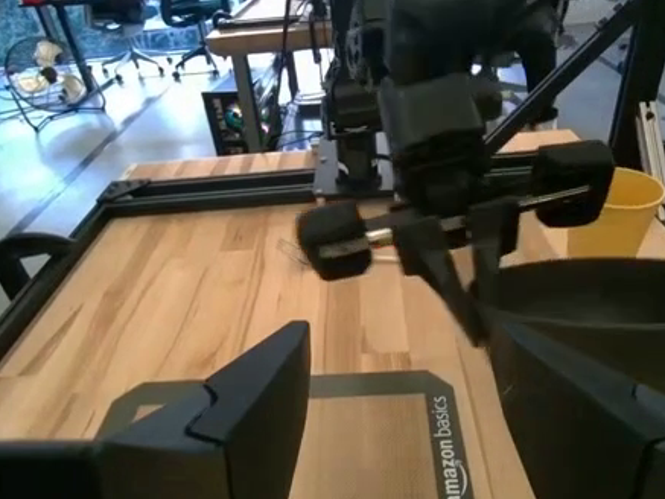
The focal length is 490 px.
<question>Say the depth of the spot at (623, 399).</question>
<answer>6.6 cm</answer>
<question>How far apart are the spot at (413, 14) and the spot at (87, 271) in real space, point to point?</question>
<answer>51.6 cm</answer>
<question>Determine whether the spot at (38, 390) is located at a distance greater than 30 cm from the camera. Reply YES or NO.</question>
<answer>YES</answer>
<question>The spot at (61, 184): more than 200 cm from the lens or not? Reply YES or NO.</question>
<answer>YES</answer>
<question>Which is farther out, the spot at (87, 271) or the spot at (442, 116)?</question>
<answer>The spot at (87, 271)</answer>
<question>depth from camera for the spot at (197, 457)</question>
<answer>5.2 cm</answer>
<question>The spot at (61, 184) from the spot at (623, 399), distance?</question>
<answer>338.0 cm</answer>
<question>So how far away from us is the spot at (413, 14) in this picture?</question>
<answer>26.7 cm</answer>
